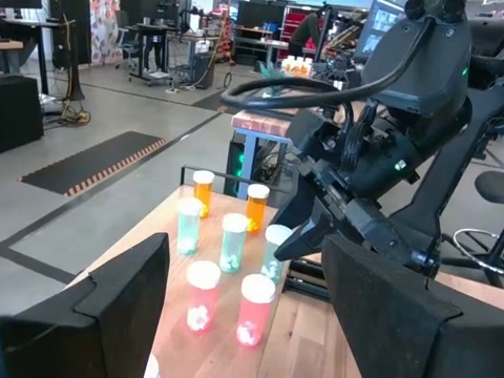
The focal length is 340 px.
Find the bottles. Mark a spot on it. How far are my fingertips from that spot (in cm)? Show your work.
Where the fingertips would meet: at (253, 251), depth ≈ 11.0 cm
Bottles: at (232, 242), depth ≈ 36.4 cm
Ahead = object depth − fingertip depth = 36.4 − 11.0 = 25.4 cm
Right of the fingertips ≈ 0.2 cm
Down from the fingertips ≈ 3.5 cm
Total distance = √(ahead² + right² + down²) = √(25.4² + 0.2² + 3.5²) = 25.6 cm
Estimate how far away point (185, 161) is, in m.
3.257
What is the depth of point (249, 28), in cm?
566.6
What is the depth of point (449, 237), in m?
2.227
